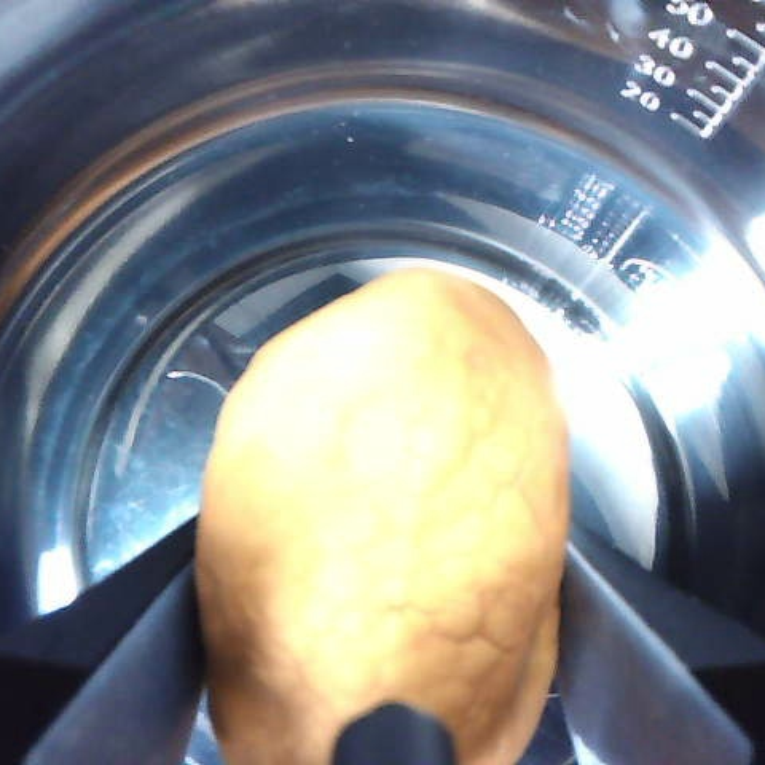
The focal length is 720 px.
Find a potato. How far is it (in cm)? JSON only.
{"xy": [386, 534], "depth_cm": 9.0}
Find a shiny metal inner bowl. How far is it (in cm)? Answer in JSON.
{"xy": [37, 400], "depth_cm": 16.1}
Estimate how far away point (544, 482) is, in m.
0.10
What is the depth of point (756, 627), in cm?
8.8
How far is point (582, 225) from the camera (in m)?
0.15
